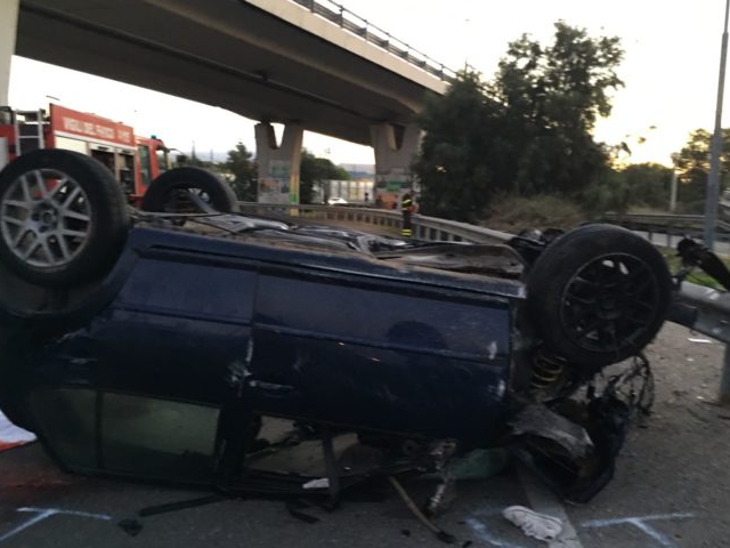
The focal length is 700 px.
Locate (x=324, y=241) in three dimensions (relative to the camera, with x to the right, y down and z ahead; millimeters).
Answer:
(-231, -186, 4031)

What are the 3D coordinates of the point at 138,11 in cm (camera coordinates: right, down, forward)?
(-902, -1044, 2836)

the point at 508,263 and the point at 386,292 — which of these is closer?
the point at 386,292

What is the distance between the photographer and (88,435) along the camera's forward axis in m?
3.45

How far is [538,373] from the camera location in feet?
12.9

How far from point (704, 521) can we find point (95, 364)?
3.04 m

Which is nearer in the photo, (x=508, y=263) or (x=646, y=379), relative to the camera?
(x=508, y=263)

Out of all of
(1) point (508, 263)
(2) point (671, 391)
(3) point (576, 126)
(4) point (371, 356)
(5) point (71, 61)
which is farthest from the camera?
(5) point (71, 61)

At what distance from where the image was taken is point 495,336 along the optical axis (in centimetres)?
321

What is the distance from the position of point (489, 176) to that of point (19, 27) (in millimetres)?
21822

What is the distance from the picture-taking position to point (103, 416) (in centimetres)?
340

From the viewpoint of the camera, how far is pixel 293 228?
4.54 m

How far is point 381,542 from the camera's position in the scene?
3206 mm

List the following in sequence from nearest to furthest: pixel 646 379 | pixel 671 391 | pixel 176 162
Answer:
pixel 646 379 → pixel 671 391 → pixel 176 162

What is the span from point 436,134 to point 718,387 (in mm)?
26284

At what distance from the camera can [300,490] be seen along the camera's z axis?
356 cm

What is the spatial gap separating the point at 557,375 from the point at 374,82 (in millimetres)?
41436

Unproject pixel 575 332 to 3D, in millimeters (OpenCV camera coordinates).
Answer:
(1099, 307, 3627)

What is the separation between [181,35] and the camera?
1265 inches

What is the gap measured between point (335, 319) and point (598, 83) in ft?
95.5

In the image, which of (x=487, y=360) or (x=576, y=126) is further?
(x=576, y=126)

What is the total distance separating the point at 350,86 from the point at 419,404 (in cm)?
4205

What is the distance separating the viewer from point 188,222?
4.16 m
